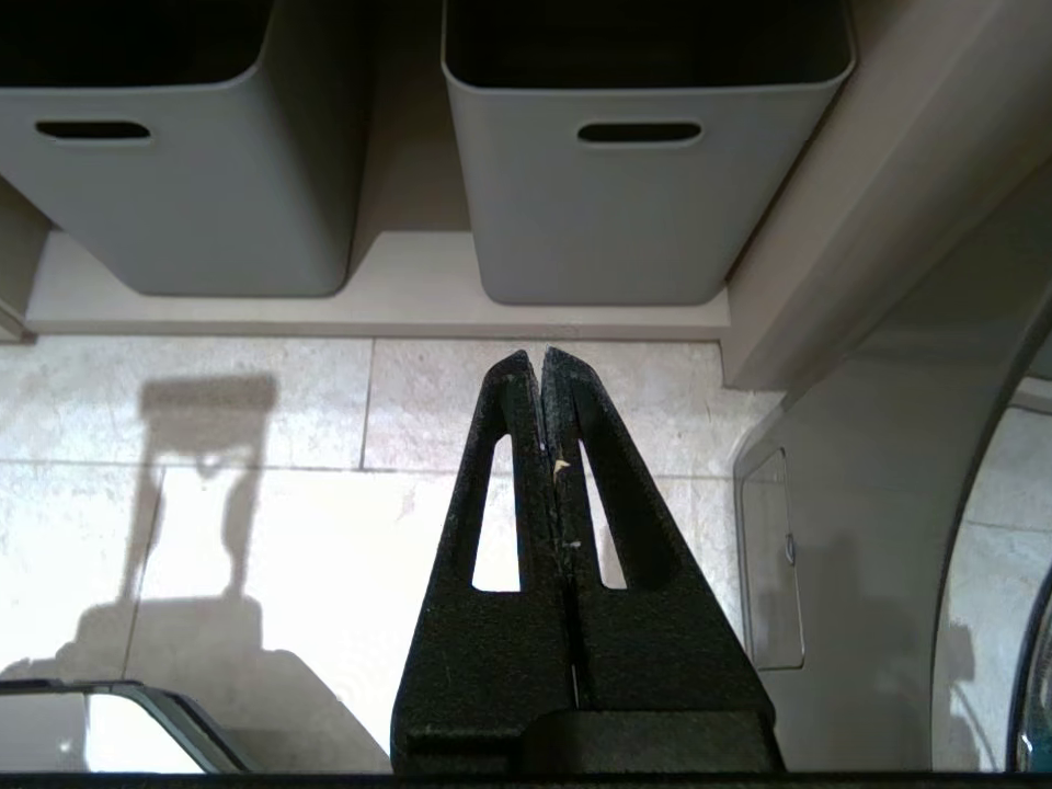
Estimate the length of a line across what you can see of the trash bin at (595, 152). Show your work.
Actual size ~ 22.4 cm
Opposite edges: (459, 152), (798, 152)
Size in pixels = 798 - 459 = 339 px
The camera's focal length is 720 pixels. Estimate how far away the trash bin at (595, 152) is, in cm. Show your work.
Depth = focal length * actual size / size in pixels = 720 * 22.4 / 339 = 47.6 cm
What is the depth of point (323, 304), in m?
0.707
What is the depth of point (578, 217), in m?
0.546
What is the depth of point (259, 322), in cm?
71.2
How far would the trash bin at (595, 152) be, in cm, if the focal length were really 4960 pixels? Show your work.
Depth = focal length * actual size / size in pixels = 4960 * 22.4 / 339 = 327.7 cm
